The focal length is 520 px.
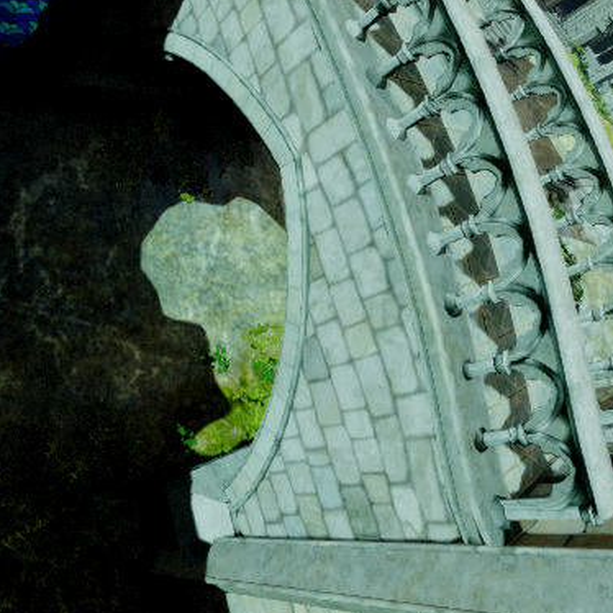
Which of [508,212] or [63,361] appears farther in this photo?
[63,361]

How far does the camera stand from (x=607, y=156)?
22.7 ft

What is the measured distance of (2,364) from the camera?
9002 mm

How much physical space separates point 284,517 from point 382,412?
2524 millimetres

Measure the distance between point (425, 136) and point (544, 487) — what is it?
4481 millimetres

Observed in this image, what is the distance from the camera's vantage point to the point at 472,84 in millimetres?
5007

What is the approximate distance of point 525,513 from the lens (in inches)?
214

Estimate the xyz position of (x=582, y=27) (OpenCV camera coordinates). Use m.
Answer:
(19.75, -20.13, 35.87)

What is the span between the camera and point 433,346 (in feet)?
17.7

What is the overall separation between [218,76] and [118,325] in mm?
5469

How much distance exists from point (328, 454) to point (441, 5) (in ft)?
17.5

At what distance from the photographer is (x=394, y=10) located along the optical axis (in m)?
5.51

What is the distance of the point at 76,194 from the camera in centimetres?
1011

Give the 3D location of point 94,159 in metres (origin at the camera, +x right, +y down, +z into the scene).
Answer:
(-4.34, -3.01, 10.17)

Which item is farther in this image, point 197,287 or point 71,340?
point 197,287

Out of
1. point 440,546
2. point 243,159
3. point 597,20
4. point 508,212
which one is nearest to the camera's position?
point 508,212

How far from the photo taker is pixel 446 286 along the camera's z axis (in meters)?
5.63

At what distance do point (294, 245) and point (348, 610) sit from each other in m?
4.29

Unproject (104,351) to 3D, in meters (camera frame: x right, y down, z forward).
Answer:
(-3.89, 0.79, 10.09)

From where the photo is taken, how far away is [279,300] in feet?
42.3

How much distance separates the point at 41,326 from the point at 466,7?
8631 millimetres

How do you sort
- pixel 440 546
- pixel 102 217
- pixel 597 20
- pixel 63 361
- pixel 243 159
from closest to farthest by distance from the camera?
pixel 440 546, pixel 63 361, pixel 102 217, pixel 243 159, pixel 597 20

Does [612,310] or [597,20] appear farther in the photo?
[597,20]
